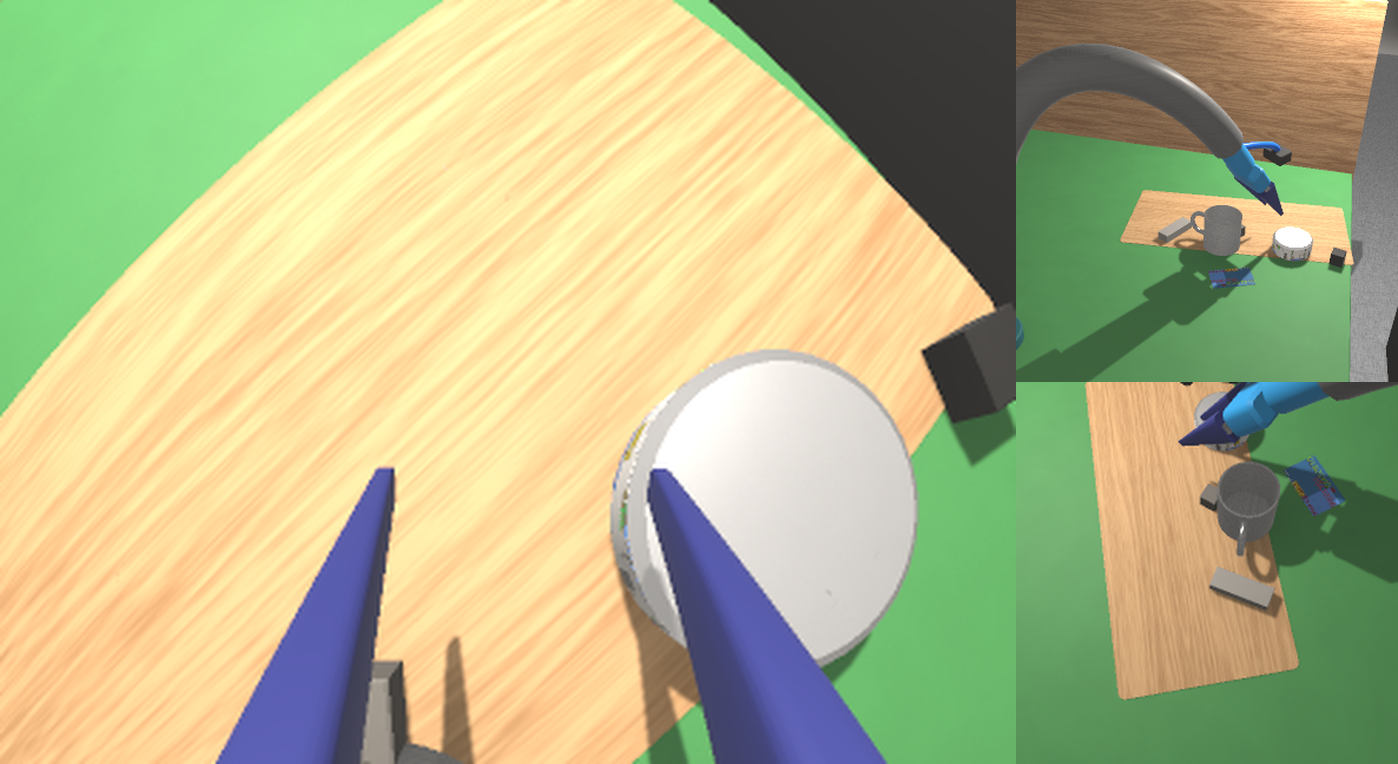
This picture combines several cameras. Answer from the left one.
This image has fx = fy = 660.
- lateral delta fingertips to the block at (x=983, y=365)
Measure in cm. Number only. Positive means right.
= 14.6
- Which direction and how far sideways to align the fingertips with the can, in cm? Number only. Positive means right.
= 6.6
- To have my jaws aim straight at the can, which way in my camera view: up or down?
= down
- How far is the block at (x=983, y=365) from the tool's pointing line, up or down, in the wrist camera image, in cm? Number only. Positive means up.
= 0.7
